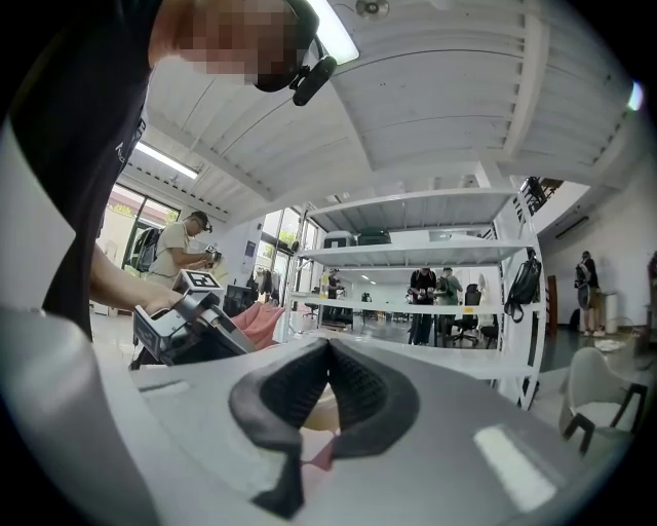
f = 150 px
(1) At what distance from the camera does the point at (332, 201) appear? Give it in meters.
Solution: 3.84m.
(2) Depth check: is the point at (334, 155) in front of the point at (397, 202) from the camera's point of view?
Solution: no
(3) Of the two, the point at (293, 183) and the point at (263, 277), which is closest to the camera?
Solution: That would be the point at (293, 183).
